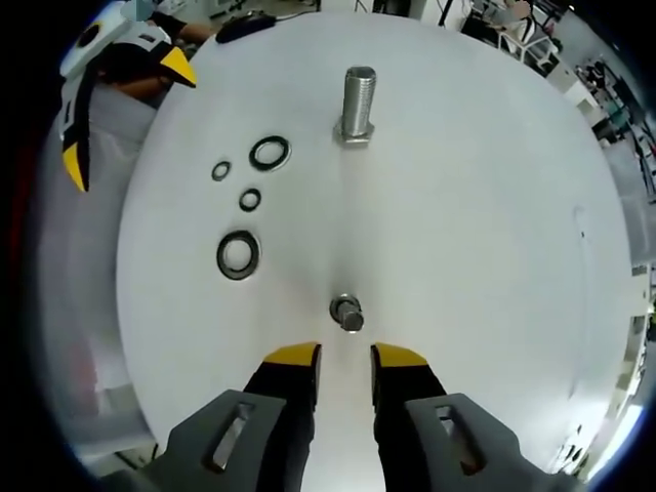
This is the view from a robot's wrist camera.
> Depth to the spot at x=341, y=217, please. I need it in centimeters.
Its depth is about 15 cm.
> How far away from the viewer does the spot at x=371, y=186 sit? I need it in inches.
It's 6 in away.
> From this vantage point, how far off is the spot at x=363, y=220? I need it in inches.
It's about 6 in away.
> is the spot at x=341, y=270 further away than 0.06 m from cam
yep
